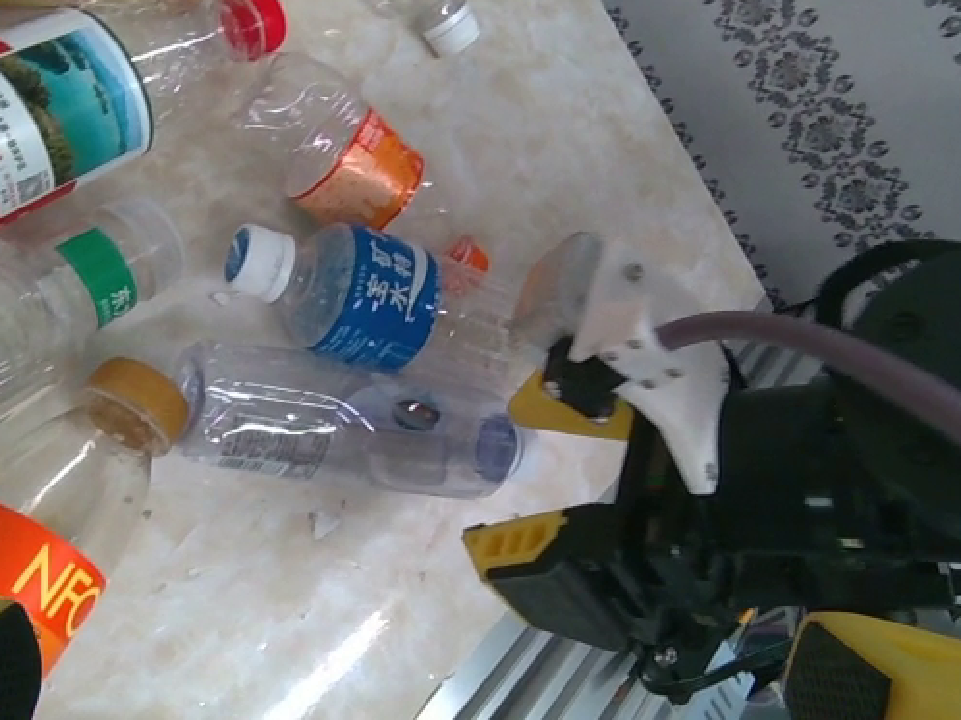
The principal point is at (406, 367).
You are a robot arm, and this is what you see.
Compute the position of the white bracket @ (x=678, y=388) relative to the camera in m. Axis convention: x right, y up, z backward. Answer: 0.079, -0.006, -0.219
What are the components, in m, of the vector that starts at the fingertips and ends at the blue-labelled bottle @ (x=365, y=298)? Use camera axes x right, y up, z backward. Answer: -0.018, 0.064, -0.233
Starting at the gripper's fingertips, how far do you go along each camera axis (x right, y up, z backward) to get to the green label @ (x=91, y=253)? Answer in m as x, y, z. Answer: -0.116, 0.076, -0.184
